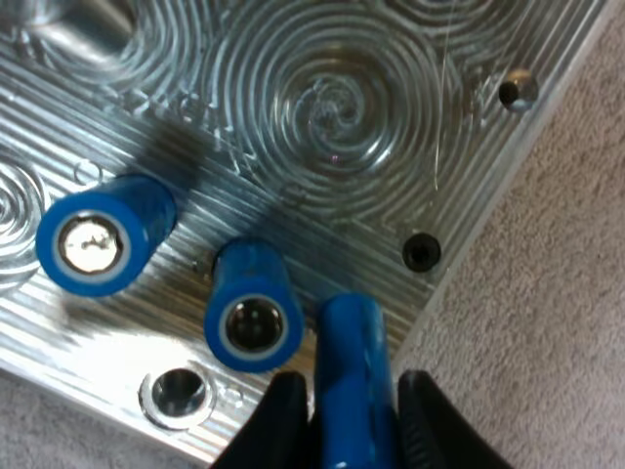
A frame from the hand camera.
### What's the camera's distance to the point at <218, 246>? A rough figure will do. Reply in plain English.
Close to 15 cm.

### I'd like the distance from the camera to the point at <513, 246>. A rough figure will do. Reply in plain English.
The point at <513, 246> sits about 22 cm away.

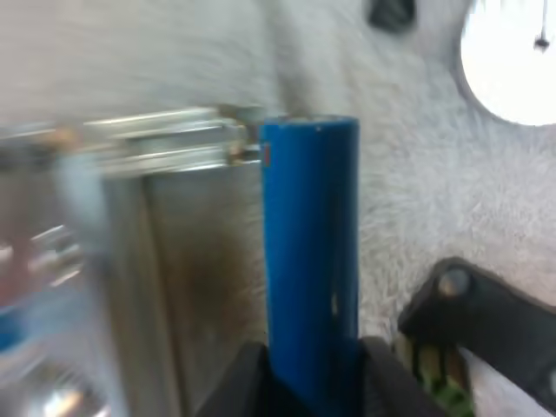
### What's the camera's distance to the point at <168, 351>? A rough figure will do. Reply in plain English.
Close to 23 cm.

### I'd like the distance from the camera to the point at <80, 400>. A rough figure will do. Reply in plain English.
The point at <80, 400> sits about 20 cm away.

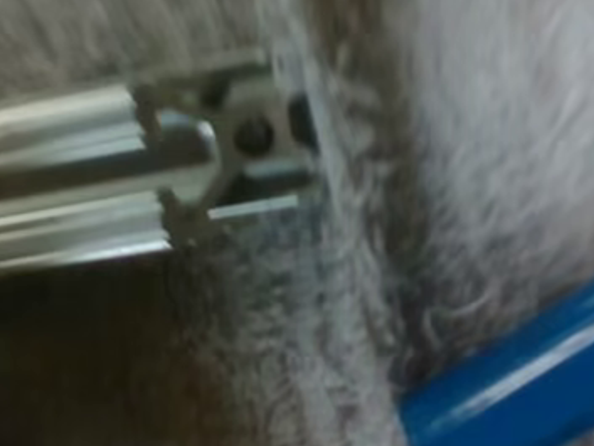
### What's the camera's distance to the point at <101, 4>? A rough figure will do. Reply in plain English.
Close to 16 cm.

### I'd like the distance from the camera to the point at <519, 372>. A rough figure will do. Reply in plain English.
The point at <519, 372> sits about 15 cm away.

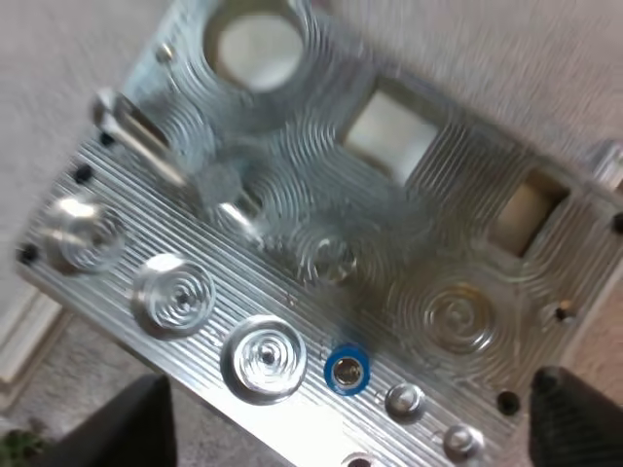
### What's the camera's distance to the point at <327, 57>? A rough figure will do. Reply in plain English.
Close to 28 cm.

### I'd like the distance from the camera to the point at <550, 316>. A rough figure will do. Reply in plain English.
The point at <550, 316> sits about 27 cm away.

